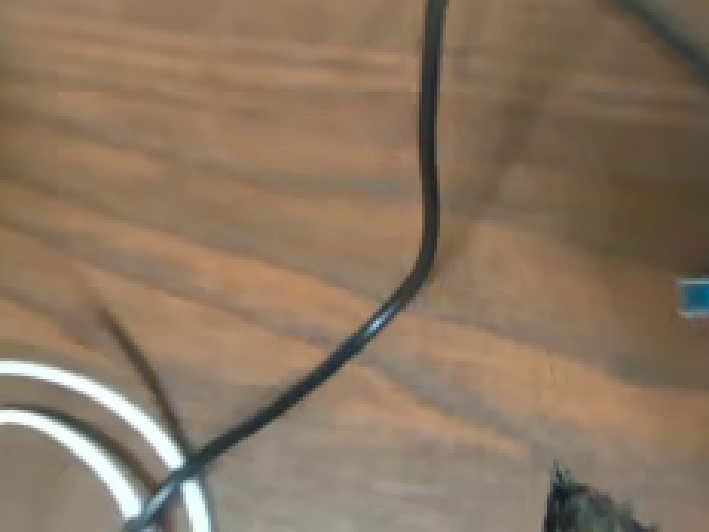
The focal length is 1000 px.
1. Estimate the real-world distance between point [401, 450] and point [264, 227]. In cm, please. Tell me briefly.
Between point [401, 450] and point [264, 227], the distance is 6.3 centimetres.
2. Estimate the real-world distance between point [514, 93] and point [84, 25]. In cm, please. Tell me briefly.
Between point [514, 93] and point [84, 25], the distance is 12.0 centimetres.
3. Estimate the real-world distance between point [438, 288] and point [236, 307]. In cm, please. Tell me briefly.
Between point [438, 288] and point [236, 307], the distance is 4.9 centimetres.
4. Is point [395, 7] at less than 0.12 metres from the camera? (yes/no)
no
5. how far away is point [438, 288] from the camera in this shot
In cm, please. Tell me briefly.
The distance between the lens and point [438, 288] is 23.3 centimetres.
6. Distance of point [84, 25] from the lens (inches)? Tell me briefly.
In this image, the depth of point [84, 25] is roughly 10.6 inches.
